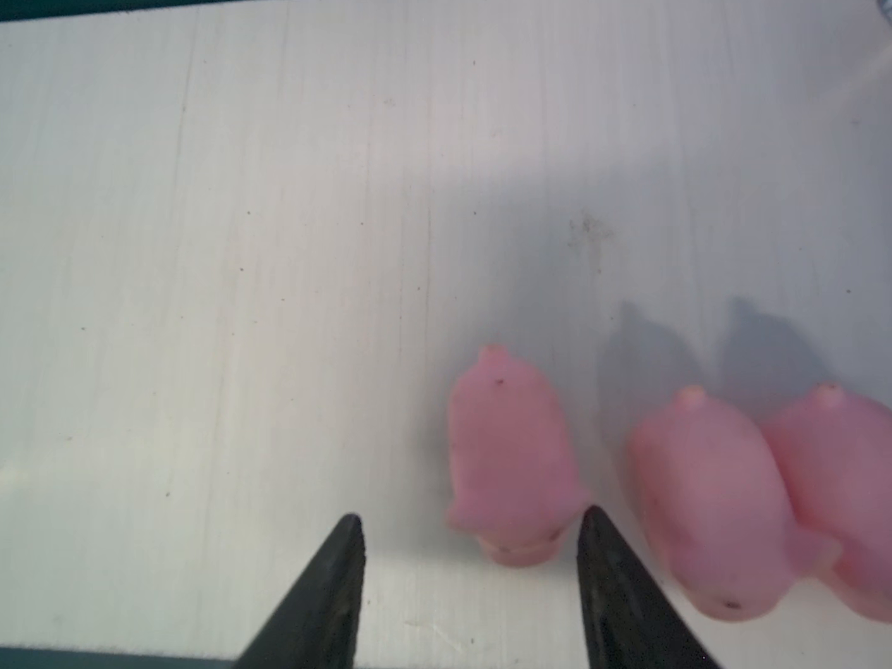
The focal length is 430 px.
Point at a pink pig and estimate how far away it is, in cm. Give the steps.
Pixel: (518, 491)
Edge pixels: (449, 455), (573, 456)
Size in the image = sqrt((573 - 449)^2 + (456 - 455)^2) = 124 px
True size ≈ 2.9 cm
Depth = focal length * true size / size in the image = 430 * 2.9 / 124 = 10.1 cm
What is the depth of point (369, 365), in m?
0.125
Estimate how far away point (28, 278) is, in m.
0.141
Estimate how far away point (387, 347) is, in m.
0.126
